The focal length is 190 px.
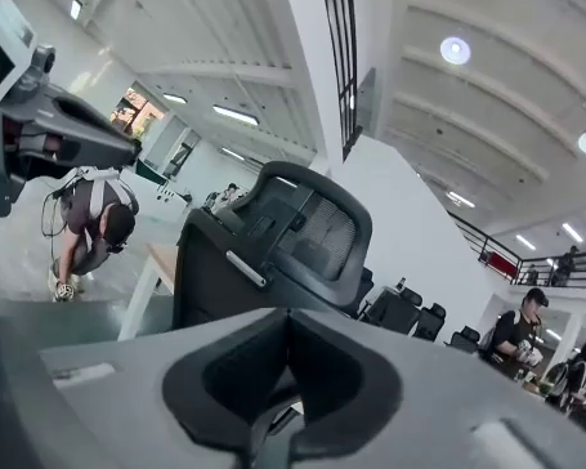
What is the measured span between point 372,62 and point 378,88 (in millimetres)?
634

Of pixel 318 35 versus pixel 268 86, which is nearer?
pixel 318 35

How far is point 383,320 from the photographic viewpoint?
2299 millimetres

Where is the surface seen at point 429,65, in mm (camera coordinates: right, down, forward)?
(3226, -3789, 2920)

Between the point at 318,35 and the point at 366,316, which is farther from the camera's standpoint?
the point at 366,316

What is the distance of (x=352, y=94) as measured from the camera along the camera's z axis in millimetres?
2488

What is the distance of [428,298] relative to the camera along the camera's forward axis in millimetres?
2843

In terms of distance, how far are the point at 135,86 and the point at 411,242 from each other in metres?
7.250

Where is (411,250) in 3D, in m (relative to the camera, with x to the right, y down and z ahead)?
(2.006, 0.311, 3.032)

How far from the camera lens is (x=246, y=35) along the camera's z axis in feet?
4.283

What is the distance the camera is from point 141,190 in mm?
2910

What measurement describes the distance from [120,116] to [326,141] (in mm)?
5379

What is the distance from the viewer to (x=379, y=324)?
2257 mm

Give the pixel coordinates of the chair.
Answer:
(289, 235)

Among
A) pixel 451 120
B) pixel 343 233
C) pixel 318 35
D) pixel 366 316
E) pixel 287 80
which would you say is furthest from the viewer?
pixel 451 120

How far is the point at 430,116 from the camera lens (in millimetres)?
4219

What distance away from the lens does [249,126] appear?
355.9 centimetres

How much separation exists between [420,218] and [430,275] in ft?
3.228
